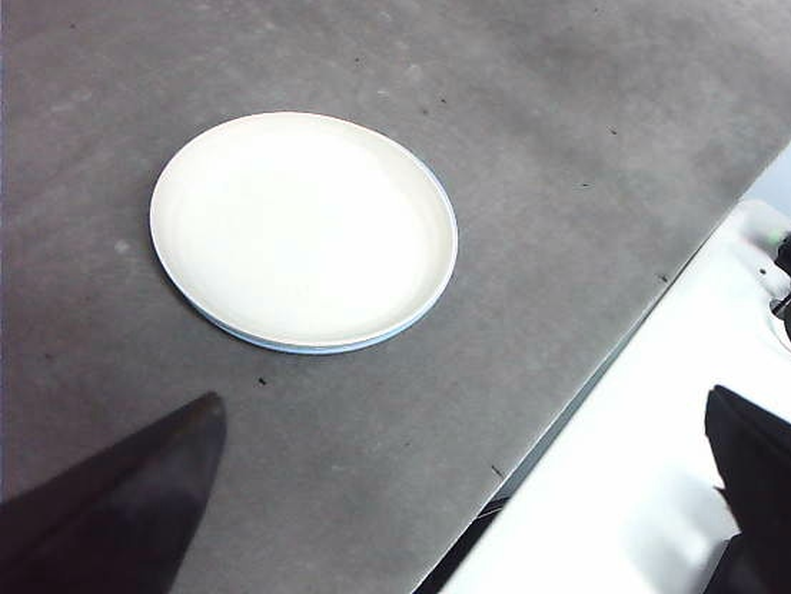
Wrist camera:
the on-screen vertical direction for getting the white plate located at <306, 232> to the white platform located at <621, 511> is down
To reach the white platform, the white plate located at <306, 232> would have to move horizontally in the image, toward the right.
